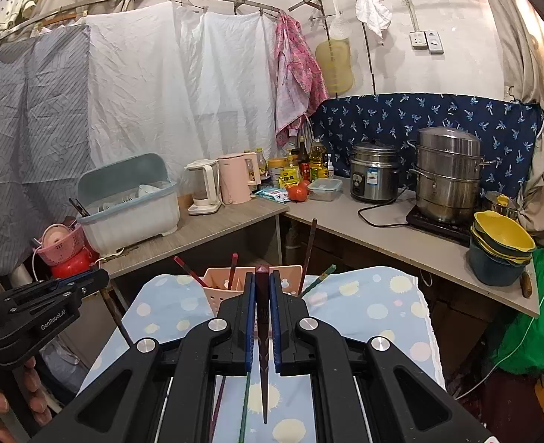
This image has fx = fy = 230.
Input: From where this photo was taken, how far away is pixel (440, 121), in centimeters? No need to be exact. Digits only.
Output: 81
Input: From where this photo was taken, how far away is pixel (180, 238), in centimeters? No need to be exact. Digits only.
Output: 81
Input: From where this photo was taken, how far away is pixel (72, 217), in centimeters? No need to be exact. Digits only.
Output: 75
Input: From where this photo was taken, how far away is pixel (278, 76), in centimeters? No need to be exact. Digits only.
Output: 124
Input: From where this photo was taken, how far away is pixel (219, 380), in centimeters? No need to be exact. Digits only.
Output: 36
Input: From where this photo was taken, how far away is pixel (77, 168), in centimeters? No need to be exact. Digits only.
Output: 72
